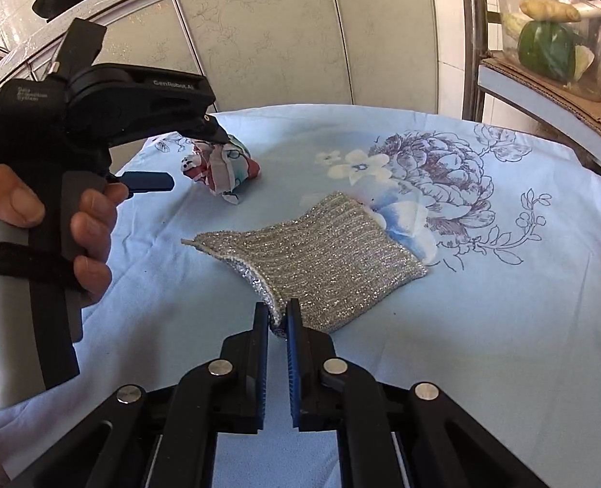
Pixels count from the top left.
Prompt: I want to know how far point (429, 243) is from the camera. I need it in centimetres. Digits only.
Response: 18.2

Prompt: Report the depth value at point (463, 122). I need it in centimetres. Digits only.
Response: 23.8

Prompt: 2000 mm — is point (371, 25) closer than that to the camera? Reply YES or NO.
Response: YES

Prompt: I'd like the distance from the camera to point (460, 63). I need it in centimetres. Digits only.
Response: 73.2

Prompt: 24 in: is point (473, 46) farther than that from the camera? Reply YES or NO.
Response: NO

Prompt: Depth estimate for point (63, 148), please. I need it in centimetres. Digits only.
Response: 10.1

